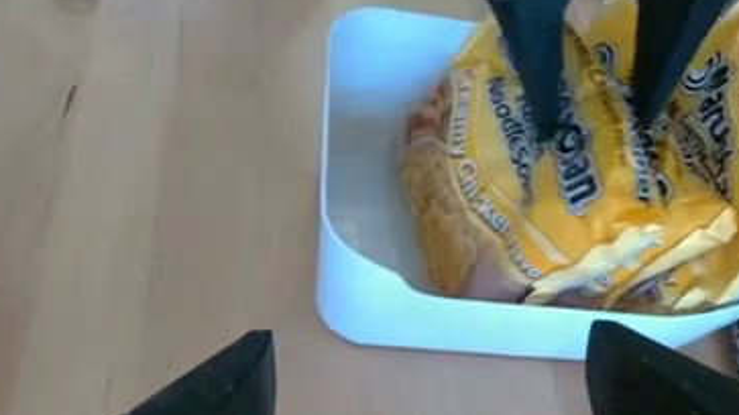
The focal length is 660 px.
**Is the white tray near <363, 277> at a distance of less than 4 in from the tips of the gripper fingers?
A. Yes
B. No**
B.

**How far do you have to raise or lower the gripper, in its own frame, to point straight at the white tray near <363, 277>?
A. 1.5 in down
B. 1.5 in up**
A.

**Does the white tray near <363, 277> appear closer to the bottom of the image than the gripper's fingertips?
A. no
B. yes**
A.

